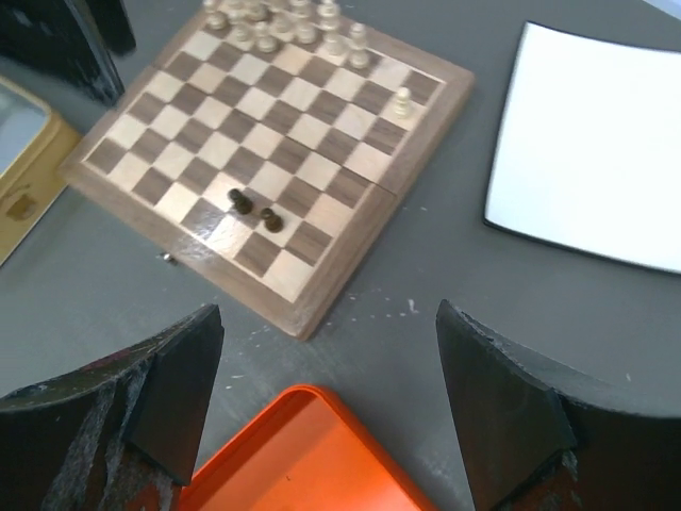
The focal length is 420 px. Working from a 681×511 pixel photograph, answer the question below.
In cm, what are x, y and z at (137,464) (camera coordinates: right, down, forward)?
(-4.2, 4.3, 8.6)

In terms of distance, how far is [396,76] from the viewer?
1.266 ft

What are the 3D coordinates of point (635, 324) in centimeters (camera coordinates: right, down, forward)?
(23.3, 5.1, 32.5)

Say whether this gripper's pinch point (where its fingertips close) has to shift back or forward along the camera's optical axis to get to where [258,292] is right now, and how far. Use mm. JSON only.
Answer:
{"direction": "forward", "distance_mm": 187}

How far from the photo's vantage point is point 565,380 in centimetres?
8.5

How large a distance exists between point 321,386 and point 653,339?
260mm

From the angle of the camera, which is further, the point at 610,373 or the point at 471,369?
the point at 610,373

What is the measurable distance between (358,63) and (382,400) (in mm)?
301

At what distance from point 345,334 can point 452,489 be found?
0.138m

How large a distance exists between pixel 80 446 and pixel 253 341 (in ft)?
0.945

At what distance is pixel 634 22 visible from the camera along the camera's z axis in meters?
0.409

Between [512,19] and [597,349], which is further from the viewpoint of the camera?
[512,19]

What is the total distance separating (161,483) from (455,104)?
1.200 ft

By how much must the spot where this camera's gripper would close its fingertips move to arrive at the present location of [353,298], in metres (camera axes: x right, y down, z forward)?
(0.015, 0.013, 0.203)

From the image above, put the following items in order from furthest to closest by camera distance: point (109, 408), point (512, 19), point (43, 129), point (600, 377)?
point (512, 19)
point (43, 129)
point (600, 377)
point (109, 408)

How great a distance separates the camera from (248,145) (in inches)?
14.86

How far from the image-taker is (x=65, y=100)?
0.448 metres

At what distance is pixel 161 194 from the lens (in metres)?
0.372

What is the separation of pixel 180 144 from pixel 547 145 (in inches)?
12.99

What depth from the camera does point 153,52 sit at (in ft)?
1.493

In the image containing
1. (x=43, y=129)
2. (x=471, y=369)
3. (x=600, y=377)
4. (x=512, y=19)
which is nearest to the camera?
(x=471, y=369)

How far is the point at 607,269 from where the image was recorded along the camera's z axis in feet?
1.112

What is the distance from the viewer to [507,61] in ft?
1.340

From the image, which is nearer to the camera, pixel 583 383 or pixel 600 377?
pixel 583 383

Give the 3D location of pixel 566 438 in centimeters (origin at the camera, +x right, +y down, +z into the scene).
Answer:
(3.7, 2.9, 6.8)

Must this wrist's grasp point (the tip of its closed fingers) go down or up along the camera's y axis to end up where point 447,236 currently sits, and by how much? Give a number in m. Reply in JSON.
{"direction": "up", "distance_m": 0.039}

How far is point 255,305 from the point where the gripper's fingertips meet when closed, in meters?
0.195
